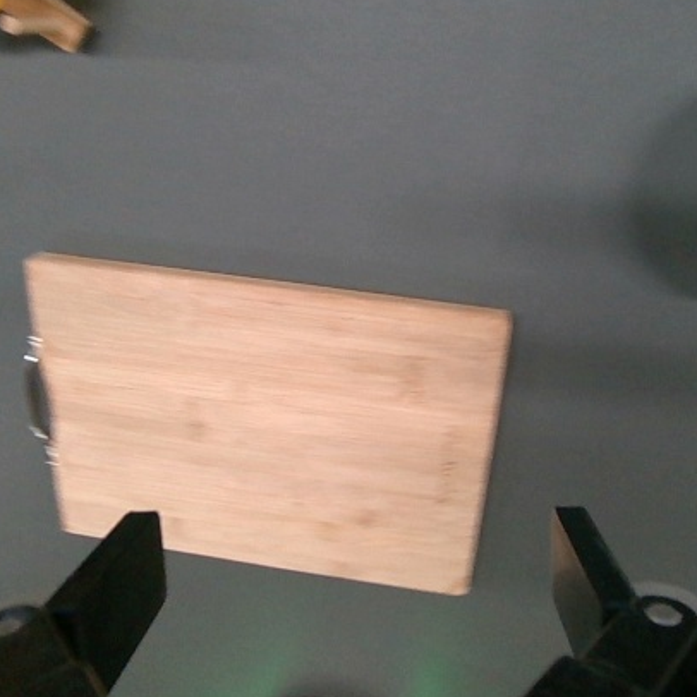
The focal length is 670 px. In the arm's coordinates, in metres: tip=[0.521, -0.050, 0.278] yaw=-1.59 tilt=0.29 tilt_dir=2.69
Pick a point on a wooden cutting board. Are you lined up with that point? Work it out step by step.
Wooden cutting board: pixel (303, 426)
Going straight down, the gripper lands at: (438, 246)
Offset right in the image ≈ -0.095 m
Offset up in the image ≈ -0.132 m
Image right, in the arm's axes = (cos(yaw), sin(yaw)) = (cos(-1.59), sin(-1.59)) = (-0.019, -1.000)
Image up, in the arm's axes = (-sin(yaw), cos(yaw)) = (1.000, -0.019)
Move = offset right × image right + offset up × image up = -0.095 × (-0.019, -1.000) + (-0.132) × (1.000, -0.019) = (-0.130, 0.098) m
Goal = tip + move = (0.521, -0.050) + (-0.130, 0.098) = (0.391, 0.048) m
Length of the move = √((-0.130)² + 0.098²) = 0.163 m
Lined up (within 0.02 m)? 0.163 ≥ 0.02, so no
